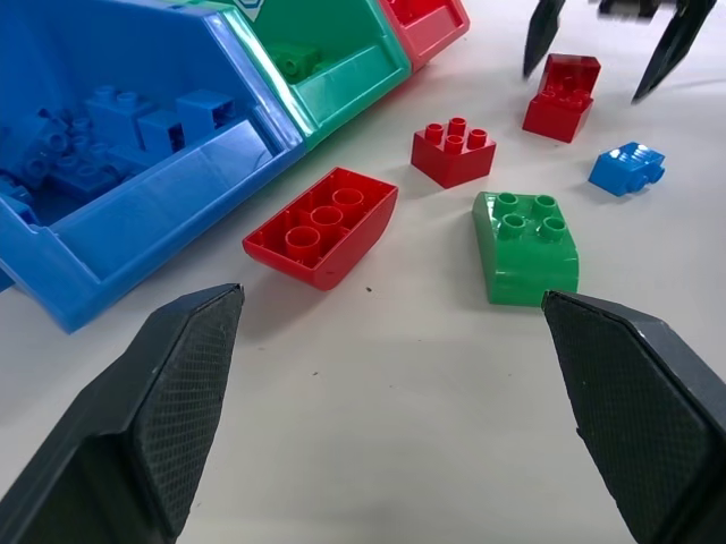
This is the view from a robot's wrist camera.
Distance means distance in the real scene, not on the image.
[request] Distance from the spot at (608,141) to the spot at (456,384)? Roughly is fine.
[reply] 207 mm.
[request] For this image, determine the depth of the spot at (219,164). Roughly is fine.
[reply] 169 mm.
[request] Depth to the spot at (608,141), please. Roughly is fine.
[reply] 267 mm.
